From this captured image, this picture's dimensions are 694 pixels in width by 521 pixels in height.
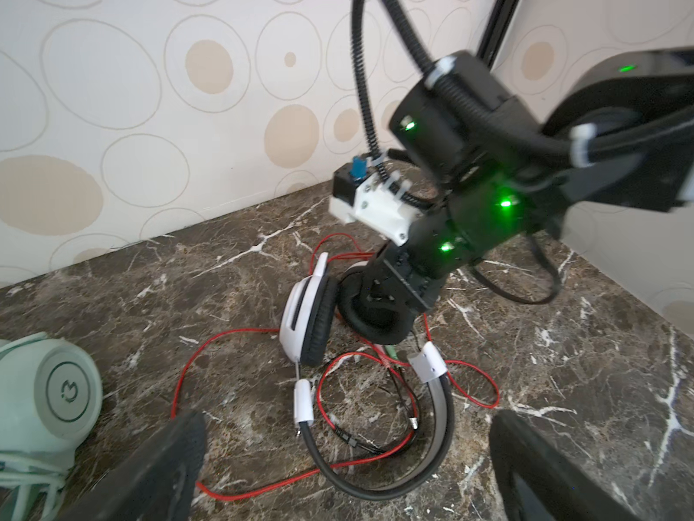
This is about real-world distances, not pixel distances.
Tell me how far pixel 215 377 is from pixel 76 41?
35.7 cm

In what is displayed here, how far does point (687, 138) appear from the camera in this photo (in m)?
0.125

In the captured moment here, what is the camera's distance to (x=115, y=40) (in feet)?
1.009

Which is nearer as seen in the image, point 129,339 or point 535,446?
point 535,446

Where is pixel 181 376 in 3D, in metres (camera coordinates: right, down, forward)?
(-0.191, 0.125, 0.336)

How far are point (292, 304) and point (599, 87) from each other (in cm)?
28.3

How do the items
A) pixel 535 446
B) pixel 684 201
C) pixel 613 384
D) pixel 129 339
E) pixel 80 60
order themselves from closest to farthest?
pixel 535 446 < pixel 684 201 < pixel 80 60 < pixel 129 339 < pixel 613 384

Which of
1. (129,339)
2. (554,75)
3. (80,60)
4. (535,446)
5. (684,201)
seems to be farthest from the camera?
(554,75)

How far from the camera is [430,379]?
1.036 ft

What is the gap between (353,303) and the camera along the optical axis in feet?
1.132

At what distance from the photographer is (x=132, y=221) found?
0.435 m

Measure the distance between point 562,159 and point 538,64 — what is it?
22.11 inches

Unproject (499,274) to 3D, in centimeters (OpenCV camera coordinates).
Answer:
(25.4, 2.2, 48.7)

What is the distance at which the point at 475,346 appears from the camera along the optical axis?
1.317ft

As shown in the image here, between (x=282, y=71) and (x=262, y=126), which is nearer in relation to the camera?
(x=282, y=71)

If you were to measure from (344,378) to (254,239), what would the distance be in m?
0.253

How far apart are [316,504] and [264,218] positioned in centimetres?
38.5

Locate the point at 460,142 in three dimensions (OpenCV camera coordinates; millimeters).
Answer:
(78, -75, 200)

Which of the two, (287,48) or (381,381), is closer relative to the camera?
(381,381)

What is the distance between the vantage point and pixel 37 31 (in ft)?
0.901

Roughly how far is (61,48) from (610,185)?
1.545 feet

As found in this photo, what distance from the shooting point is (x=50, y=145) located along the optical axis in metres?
0.331

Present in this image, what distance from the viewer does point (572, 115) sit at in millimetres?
148
